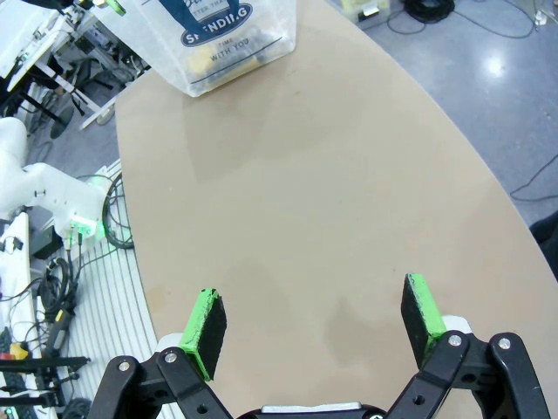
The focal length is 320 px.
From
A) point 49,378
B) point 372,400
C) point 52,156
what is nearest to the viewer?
point 372,400

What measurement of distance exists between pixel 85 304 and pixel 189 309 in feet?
1.569

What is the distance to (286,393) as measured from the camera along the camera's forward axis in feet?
1.299

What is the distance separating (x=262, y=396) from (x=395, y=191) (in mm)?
353

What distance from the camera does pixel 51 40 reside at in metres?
1.446

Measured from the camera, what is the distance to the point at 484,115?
130.6 centimetres

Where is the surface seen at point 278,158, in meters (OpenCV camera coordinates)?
(-0.002, -0.095, 0.519)

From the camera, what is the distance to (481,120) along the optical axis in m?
1.306

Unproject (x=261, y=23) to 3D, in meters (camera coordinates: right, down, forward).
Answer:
(-0.035, -0.366, 0.525)

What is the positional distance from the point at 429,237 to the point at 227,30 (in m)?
0.496

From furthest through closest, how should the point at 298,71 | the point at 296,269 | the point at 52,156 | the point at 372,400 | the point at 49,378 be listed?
1. the point at 52,156
2. the point at 49,378
3. the point at 298,71
4. the point at 296,269
5. the point at 372,400

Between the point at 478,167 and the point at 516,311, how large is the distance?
21.7 cm

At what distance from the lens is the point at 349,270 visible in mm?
426

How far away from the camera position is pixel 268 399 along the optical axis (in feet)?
1.310

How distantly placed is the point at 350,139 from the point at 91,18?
217.9 cm

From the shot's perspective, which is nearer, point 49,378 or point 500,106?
point 49,378

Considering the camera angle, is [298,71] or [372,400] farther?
[298,71]

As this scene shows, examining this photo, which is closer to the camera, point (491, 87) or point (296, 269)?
point (296, 269)

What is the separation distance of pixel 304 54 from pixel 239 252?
1.341 feet

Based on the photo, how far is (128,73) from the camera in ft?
6.717

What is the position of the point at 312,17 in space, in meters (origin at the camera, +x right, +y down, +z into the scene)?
(0.074, -0.446, 0.615)

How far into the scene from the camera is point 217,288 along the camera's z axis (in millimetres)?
480

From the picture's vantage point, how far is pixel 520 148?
1.196 m
